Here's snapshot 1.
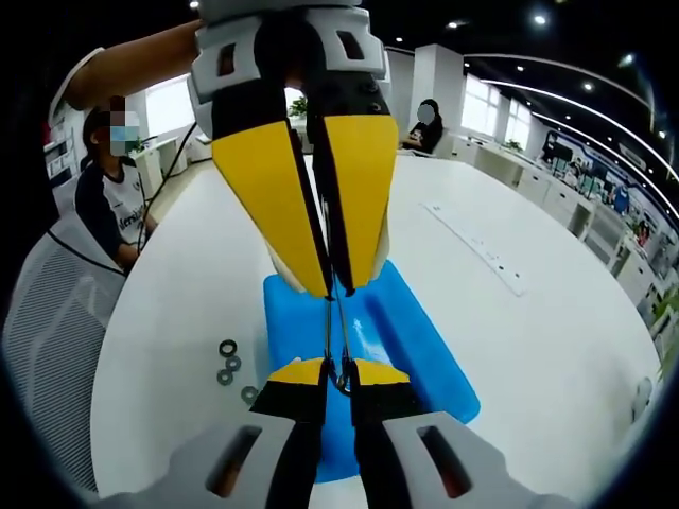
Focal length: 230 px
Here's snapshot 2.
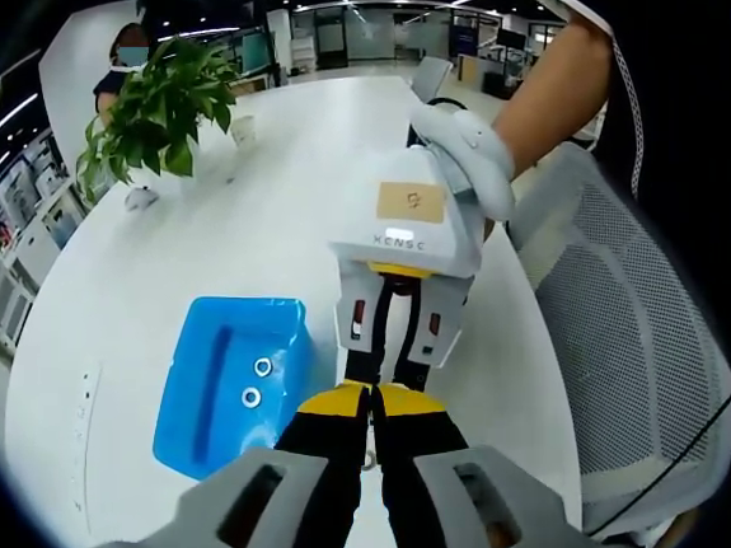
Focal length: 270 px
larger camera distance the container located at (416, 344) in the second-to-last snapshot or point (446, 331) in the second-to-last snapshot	point (446, 331) in the second-to-last snapshot
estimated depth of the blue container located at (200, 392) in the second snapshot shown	21 centimetres
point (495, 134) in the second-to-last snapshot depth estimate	399 centimetres
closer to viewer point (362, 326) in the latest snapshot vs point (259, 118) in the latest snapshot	point (362, 326) in the latest snapshot
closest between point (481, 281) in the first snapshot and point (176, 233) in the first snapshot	point (481, 281) in the first snapshot
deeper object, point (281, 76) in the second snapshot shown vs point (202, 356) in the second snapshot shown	point (281, 76) in the second snapshot shown
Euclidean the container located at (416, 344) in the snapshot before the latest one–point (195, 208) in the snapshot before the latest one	49 centimetres
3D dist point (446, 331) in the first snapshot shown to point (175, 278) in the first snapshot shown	35 centimetres
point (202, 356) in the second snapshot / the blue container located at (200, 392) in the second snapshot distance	4 centimetres
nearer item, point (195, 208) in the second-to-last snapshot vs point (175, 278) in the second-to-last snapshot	point (175, 278) in the second-to-last snapshot
